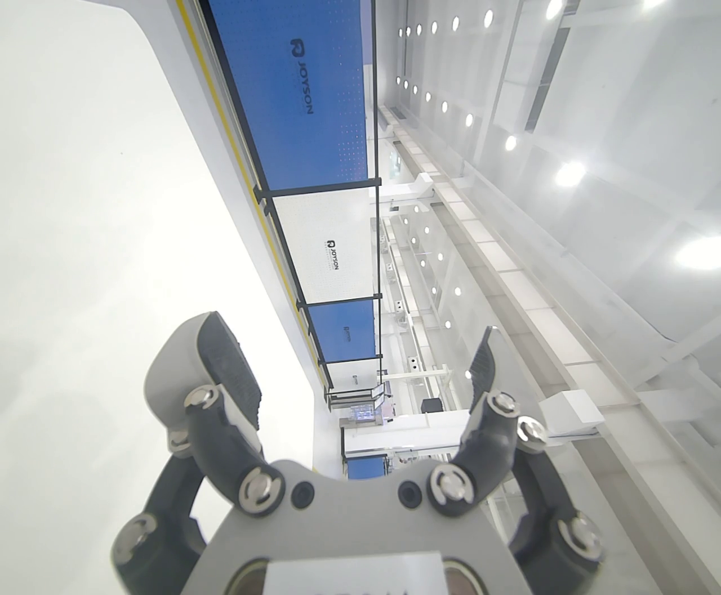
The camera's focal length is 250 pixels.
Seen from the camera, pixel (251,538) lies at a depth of 0.05 metres.
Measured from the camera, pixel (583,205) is 2.69 metres away.
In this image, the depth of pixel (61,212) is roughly 0.17 metres.
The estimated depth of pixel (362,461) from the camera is 3.29 metres.
